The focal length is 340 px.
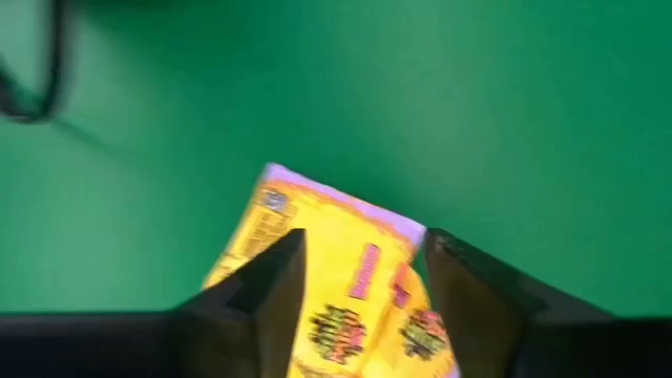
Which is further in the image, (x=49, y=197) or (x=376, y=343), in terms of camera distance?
(x=49, y=197)

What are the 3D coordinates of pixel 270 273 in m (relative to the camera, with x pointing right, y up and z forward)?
(-0.014, -0.019, 0.073)

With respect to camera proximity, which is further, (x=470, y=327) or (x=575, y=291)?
(x=575, y=291)

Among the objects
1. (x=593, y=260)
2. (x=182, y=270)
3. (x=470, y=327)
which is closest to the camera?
(x=470, y=327)

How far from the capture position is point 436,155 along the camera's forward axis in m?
0.162

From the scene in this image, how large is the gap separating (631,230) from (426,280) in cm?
9.4

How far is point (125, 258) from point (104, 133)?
6.8 cm

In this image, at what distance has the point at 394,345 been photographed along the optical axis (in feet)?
0.521

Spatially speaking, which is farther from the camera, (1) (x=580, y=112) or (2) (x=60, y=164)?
(2) (x=60, y=164)

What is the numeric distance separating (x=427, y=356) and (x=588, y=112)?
0.134 m

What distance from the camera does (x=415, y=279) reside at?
160 millimetres

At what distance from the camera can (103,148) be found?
7.16 inches

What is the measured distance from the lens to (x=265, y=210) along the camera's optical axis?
0.557 ft

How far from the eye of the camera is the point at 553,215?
0.510 ft

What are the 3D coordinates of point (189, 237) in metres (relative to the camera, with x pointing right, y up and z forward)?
(-0.075, -0.027, 0.176)

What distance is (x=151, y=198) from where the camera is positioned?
0.587ft

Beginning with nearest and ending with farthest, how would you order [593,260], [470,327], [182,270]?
[470,327]
[593,260]
[182,270]

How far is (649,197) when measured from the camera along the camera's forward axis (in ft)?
0.495

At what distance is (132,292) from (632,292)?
0.795 feet

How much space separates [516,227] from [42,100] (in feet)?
0.841

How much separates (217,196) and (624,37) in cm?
20.6

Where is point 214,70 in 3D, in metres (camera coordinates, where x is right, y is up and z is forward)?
(-0.062, 0.060, 0.175)

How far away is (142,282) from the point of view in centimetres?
17.9
